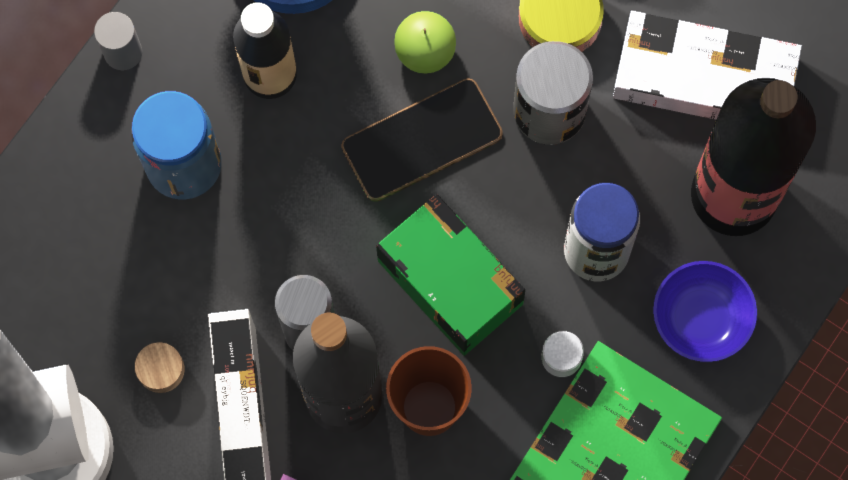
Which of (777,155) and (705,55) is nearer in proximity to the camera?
(777,155)

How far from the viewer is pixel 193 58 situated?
2.275m

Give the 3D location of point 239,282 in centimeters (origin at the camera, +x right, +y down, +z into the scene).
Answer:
(-18.4, 4.2, 221.6)

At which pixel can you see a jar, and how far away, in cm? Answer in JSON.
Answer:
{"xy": [176, 145], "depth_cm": 211.8}

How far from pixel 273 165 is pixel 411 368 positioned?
0.882ft

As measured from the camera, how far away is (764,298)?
7.241 feet

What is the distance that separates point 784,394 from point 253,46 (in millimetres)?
1151

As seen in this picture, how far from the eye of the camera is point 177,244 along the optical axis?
222.6 centimetres

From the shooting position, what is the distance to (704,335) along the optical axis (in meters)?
2.194

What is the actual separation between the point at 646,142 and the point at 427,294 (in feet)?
0.945

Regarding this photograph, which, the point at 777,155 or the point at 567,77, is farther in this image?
the point at 567,77

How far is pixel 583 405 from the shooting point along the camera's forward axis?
217.0 cm

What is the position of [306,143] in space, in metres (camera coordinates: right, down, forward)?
(-0.119, -0.098, 2.251)

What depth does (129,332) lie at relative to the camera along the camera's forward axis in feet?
7.230

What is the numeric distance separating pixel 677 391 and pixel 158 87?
0.607 metres

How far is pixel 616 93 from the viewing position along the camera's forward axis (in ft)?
7.360

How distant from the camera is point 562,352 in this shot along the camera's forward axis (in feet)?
7.098

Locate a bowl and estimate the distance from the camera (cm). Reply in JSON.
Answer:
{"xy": [705, 311], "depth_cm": 220.0}

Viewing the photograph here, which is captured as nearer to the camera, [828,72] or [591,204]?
[591,204]
